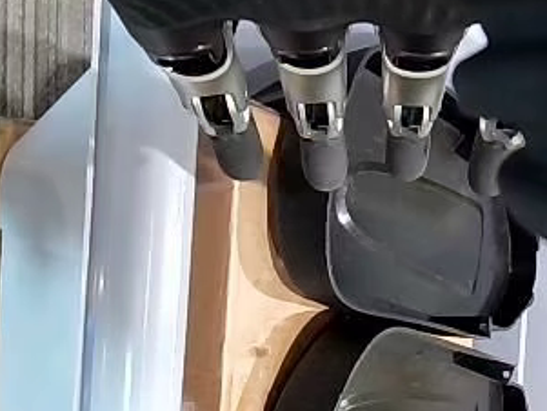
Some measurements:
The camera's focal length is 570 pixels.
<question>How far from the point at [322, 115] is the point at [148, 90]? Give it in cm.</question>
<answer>Straight-line distance, the point at [148, 90] to the point at [322, 115]: 5.0 cm.</answer>
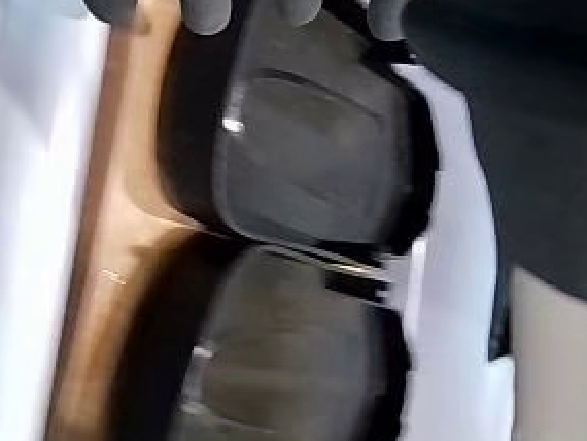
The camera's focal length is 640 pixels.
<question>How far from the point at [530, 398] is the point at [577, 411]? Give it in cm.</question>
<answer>Straight-line distance, the point at [577, 411] to the point at [530, 398]: 0.6 cm.</answer>
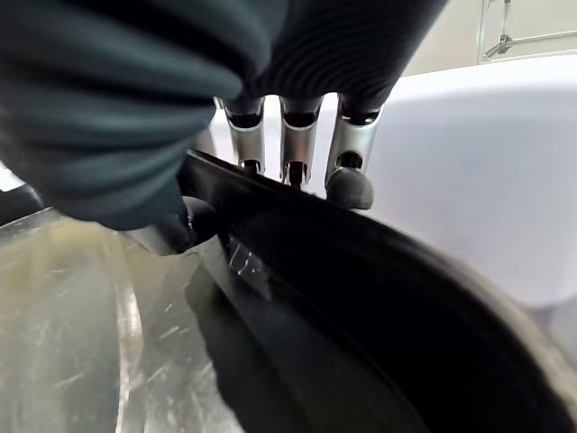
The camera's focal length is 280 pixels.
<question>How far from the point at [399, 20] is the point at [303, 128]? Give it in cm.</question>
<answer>Straight-line distance, the point at [303, 128] to the point at [399, 20]: 7.6 cm.</answer>
